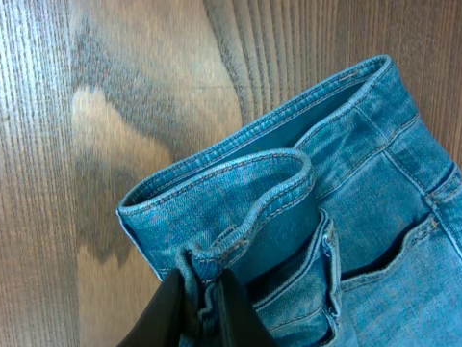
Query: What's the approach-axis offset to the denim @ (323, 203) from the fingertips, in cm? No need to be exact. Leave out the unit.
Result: 10
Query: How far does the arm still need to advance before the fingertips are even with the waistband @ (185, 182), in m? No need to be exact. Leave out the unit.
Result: 0.09
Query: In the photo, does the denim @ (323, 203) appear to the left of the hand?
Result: no
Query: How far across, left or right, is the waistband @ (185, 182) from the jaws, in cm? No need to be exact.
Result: 1 to the left
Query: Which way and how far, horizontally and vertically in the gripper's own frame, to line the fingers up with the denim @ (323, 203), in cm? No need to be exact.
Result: 8 to the right / 3 down
